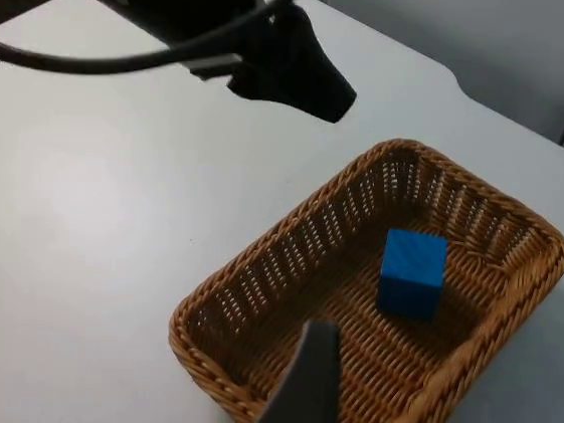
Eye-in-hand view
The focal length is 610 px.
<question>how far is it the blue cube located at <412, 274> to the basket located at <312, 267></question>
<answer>roughly 101 mm</answer>
